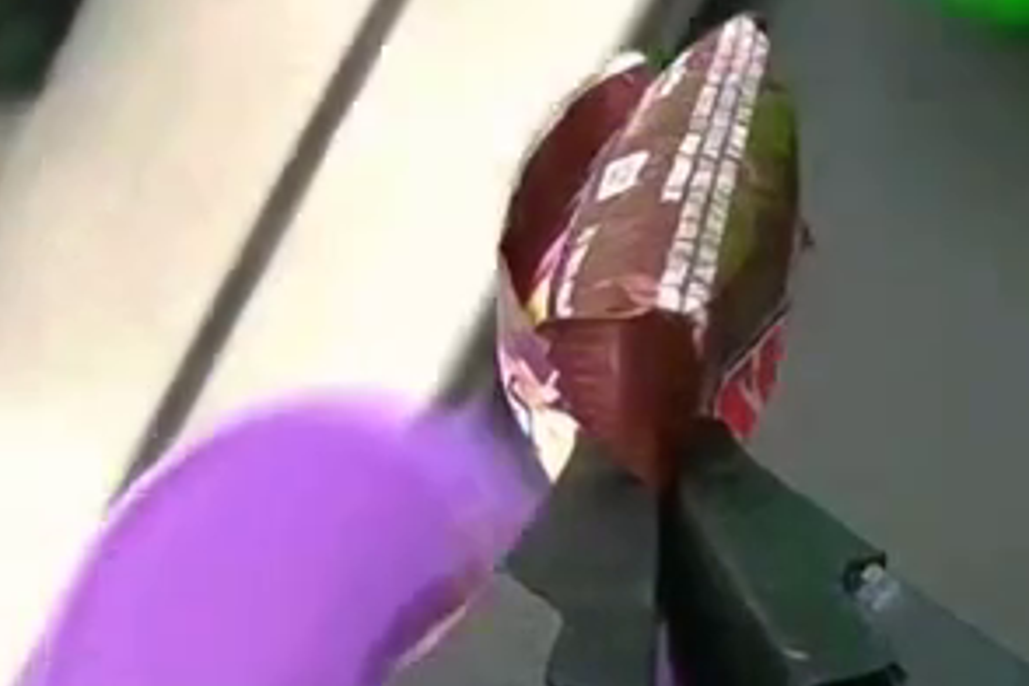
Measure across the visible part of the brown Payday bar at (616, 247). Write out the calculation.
True span ≈ 3.2 cm
Edges: (505, 241), (792, 259)
Span in pixels = √((792 - 505)² + (259 - 241)²) = 288 px
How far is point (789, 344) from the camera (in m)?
0.321
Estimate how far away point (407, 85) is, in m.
1.690
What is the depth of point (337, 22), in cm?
181.9
